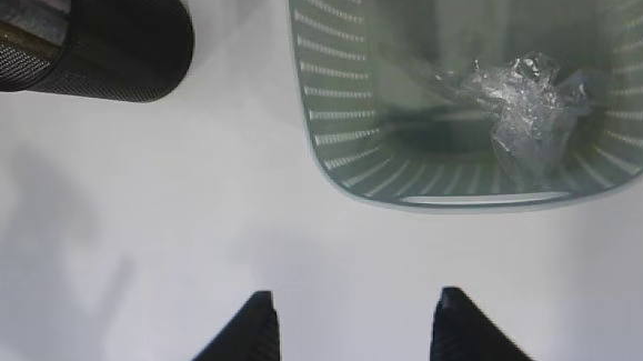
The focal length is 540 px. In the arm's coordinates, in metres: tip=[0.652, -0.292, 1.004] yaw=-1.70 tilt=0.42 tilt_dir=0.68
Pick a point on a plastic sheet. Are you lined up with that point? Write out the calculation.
Plastic sheet: pixel (528, 111)
Where the gripper would land: (428, 214)
Error right in the image ≈ 0.039 m
Error up in the image ≈ 0.042 m
Image right, in the arm's axes = (cos(yaw), sin(yaw)) = (cos(-1.70), sin(-1.70)) = (-0.129, -0.992)
Image up, in the arm's axes = (-sin(yaw), cos(yaw)) = (0.992, -0.129)
Move = error right × image right + error up × image up = 0.039 × (-0.129, -0.992) + 0.042 × (0.992, -0.129) = (0.037, -0.044) m
Goal = tip + move = (0.652, -0.292) + (0.037, -0.044) = (0.689, -0.336) m
Length of the move = √(0.037² + (-0.044)²) = 0.057 m
Lined up (within 0.02 m)? 0.057 ≥ 0.02, so no
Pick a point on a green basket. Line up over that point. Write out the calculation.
Green basket: pixel (334, 111)
Where the gripper would land: (428, 214)
Error right in the image ≈ -0.053 m
Error up in the image ≈ 0.043 m
Image right, in the arm's axes = (cos(yaw), sin(yaw)) = (cos(-1.70), sin(-1.70)) = (-0.129, -0.992)
Image up, in the arm's axes = (-sin(yaw), cos(yaw)) = (0.992, -0.129)
Move = error right × image right + error up × image up = -0.053 × (-0.129, -0.992) + 0.043 × (0.992, -0.129) = (0.049, 0.047) m
Goal = tip + move = (0.652, -0.292) + (0.049, 0.047) = (0.701, -0.245) m
Length of the move = √(0.049² + 0.047²) = 0.068 m
Lined up already (within 0.02 m)? 0.068 ≥ 0.02, so no
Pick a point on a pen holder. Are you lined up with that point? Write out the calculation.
Pen holder: pixel (106, 38)
Where the gripper would land: (428, 214)
Error right in the image ≈ -0.172 m
Error up in the image ≈ 0.079 m
Image right, in the arm's axes = (cos(yaw), sin(yaw)) = (cos(-1.70), sin(-1.70)) = (-0.129, -0.992)
Image up, in the arm's axes = (-sin(yaw), cos(yaw)) = (0.992, -0.129)
Move = error right × image right + error up × image up = -0.172 × (-0.129, -0.992) + 0.079 × (0.992, -0.129) = (0.101, 0.160) m
Goal = tip + move = (0.652, -0.292) + (0.101, 0.160) = (0.753, -0.132) m
Length of the move = √(0.101² + 0.160²) = 0.189 m
Lined up (within 0.02 m)? 0.189 ≥ 0.02, so no
